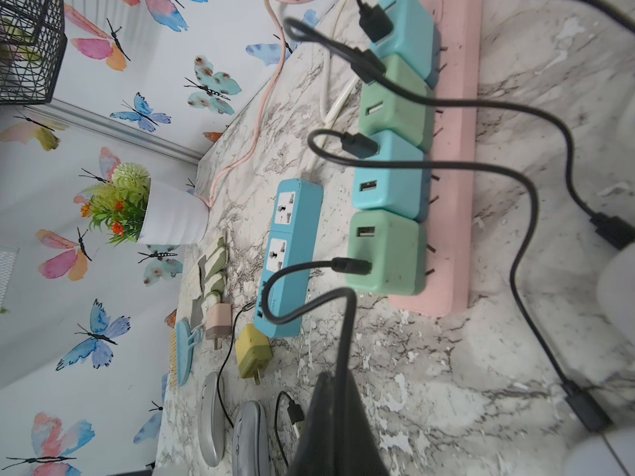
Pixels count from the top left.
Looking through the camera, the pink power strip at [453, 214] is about 15 centimetres away.
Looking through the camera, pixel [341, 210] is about 27 centimetres away.
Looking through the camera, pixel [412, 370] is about 18 centimetres away.
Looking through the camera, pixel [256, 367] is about 31 centimetres away.
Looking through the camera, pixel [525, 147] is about 15 centimetres away.
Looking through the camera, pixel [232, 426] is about 36 centimetres away.
